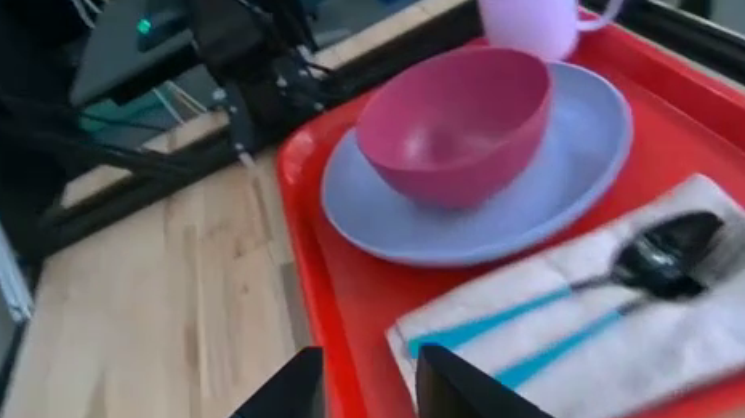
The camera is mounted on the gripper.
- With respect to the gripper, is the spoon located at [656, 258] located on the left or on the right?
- From what I can see, right.
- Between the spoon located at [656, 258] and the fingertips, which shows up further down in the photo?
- The fingertips are further down in the photo.
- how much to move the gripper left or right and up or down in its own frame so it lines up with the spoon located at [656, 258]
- The gripper should go 7.9 in right and 1.9 in down.
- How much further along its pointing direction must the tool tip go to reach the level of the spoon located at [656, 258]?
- 8.4 in in the pointing direction.
